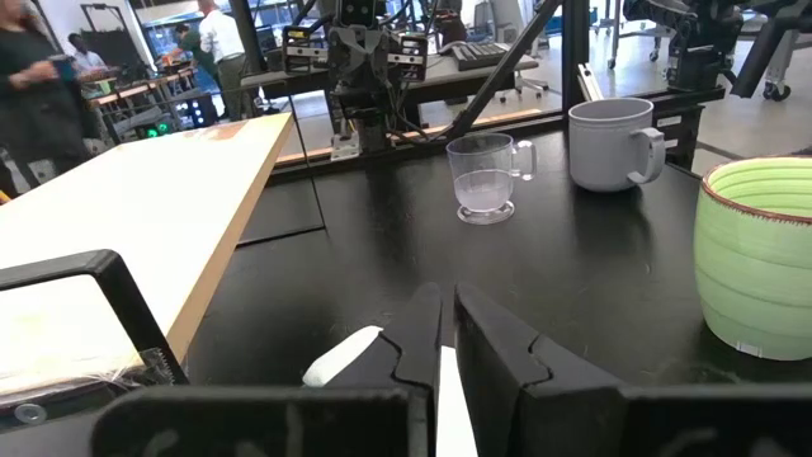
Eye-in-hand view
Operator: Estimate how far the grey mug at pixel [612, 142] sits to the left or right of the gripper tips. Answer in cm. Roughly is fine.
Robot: 20 cm to the right
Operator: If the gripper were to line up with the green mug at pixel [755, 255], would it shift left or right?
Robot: right
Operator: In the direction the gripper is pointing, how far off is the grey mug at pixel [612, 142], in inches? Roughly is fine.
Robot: 14 in
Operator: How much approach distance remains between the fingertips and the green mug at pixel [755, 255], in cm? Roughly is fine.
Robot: 10 cm
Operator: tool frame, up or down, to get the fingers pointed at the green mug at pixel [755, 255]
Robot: down
